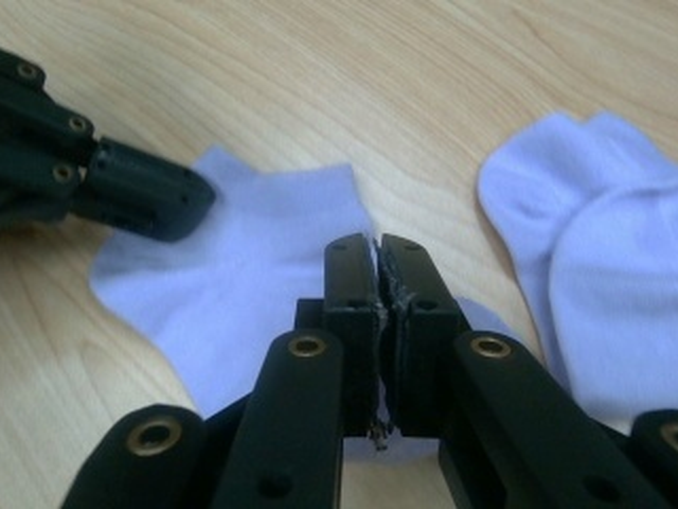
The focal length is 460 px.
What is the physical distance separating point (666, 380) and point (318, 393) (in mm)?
115

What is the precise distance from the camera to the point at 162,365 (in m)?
0.15

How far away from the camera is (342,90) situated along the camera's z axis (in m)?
0.20

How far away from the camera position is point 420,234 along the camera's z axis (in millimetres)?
166

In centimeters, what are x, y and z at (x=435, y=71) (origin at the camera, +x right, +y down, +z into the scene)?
(4.1, -7.8, 19.7)

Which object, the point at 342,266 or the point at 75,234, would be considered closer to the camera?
the point at 342,266

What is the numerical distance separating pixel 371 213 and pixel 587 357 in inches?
3.27

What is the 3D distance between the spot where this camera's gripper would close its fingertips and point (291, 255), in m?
0.05

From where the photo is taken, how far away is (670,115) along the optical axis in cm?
18.1

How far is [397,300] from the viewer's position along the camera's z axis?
83 millimetres

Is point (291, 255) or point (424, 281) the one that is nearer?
point (424, 281)

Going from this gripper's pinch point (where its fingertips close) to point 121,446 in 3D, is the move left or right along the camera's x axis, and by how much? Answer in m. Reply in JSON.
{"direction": "left", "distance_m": 0.031}

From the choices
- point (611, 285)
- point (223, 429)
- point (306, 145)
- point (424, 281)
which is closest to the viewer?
point (223, 429)

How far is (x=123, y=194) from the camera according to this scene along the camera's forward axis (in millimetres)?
141

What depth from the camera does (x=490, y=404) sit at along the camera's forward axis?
5.9cm

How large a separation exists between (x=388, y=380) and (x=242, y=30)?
0.19 meters

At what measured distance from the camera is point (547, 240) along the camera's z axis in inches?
6.17

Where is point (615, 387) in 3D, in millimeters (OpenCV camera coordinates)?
(76, 36, 128)

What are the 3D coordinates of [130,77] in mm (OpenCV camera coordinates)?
(-96, -81, 207)

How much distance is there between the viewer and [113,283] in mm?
160

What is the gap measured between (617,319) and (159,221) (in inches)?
5.70

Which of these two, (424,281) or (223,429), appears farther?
(424,281)

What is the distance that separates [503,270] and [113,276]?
13.6 cm

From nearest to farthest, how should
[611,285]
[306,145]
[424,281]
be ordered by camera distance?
[424,281]
[611,285]
[306,145]

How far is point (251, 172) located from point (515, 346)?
12.6cm

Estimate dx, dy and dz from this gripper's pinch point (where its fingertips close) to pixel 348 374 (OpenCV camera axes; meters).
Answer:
(-0.004, 0.014, -0.035)

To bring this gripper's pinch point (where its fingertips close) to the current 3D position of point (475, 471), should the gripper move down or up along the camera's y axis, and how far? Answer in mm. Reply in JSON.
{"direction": "down", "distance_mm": 25}
